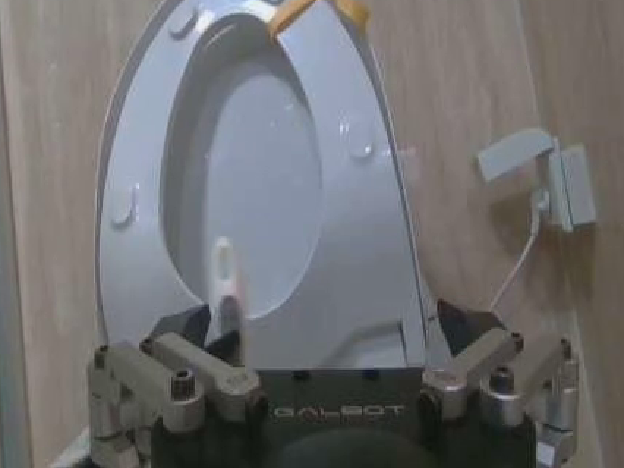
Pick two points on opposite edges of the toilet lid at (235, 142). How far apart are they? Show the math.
True span ≈ 36.6 cm
Opposite edges: (100, 168), (383, 114)
Span in pixels = √((383 − 100)² + (168 − 114)²) = 288 px
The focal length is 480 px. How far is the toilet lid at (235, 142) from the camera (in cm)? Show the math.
Depth = focal length × true span ÷ span in pixels = 480 × 36.6 ÷ 288 = 61.0 cm
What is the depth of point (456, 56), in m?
0.85
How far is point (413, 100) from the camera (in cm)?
86.1
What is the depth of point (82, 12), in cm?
98.2
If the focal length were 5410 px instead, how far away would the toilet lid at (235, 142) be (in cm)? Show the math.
Depth = focal length × true span ÷ span in pixels = 5410 × 36.6 ÷ 288 = 687.5 cm
